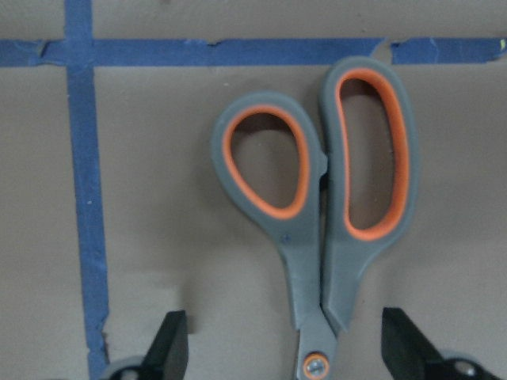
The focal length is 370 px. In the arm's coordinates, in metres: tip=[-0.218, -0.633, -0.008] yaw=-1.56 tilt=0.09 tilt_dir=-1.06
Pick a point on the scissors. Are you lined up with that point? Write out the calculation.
Scissors: at (322, 289)
Where the gripper would land: (282, 322)
Offset right in the picture ≈ 0.015 m
Offset up in the picture ≈ 0.018 m
Picture right, in the arm's axes = (cos(yaw), sin(yaw)) = (cos(-1.56), sin(-1.56)) = (0.011, -1.000)
Picture up, in the arm's axes = (-sin(yaw), cos(yaw)) = (1.000, 0.011)
Move = offset right × picture right + offset up × picture up = 0.015 × (0.011, -1.000) + 0.018 × (1.000, 0.011) = (0.018, -0.015) m
Target = tip + move = (-0.218, -0.633) + (0.018, -0.015) = (-0.200, -0.648) m
Length of the move = √(0.018² + (-0.015)²) = 0.023 m
Lined up (within 0.02 m)? 0.023 ≥ 0.02, so no
